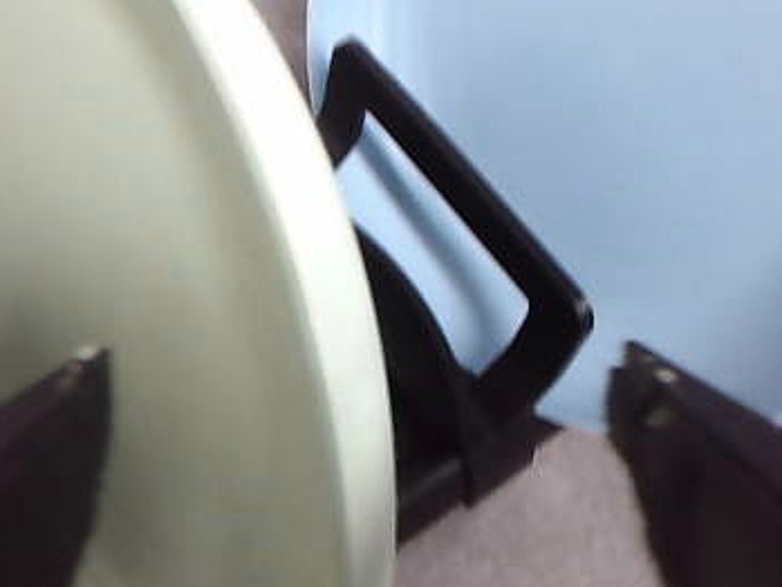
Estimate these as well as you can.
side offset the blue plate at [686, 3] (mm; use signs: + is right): 85
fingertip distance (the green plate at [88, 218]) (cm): 10.5
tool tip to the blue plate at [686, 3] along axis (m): 0.152
